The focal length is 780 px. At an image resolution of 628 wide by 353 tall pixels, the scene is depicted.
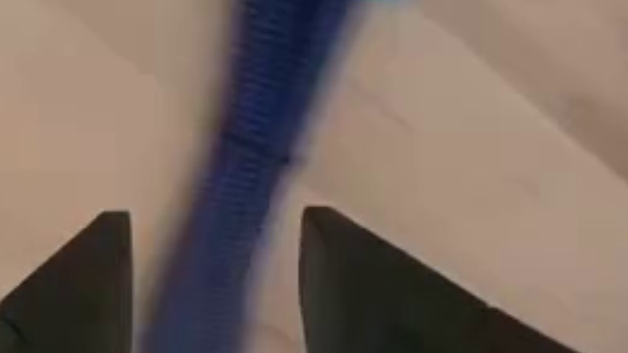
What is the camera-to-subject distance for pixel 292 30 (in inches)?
5.85

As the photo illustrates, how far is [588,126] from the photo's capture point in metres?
0.181

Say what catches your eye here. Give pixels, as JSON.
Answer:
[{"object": "blue braided cable", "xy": [287, 80]}]

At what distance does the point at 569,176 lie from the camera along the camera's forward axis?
0.621 feet

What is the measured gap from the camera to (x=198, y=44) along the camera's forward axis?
0.158 metres

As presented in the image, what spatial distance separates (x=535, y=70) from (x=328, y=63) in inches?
1.75

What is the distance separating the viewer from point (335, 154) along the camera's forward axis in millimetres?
179

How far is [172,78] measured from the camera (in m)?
0.162

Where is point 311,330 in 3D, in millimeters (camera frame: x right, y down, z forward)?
(-1, 19, 102)

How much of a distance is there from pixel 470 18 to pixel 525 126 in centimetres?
3.0

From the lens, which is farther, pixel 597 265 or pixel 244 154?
pixel 597 265

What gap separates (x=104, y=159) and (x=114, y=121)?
1.1cm

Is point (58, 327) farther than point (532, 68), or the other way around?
point (532, 68)

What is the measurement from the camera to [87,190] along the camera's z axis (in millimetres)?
178

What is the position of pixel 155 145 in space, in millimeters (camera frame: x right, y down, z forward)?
(-36, -7, 172)

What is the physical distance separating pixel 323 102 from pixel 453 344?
0.102 metres

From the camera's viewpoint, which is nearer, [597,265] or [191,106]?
[191,106]

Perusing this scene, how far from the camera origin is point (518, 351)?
2.87 inches
